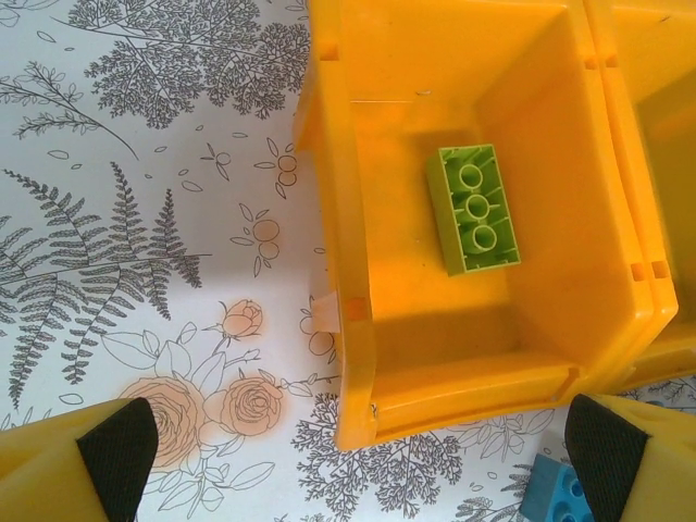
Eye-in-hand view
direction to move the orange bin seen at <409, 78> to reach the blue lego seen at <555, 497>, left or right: right
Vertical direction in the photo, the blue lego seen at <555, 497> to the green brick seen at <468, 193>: up.
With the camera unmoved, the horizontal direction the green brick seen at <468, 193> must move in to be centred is left.
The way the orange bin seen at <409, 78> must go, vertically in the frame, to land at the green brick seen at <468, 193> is down.
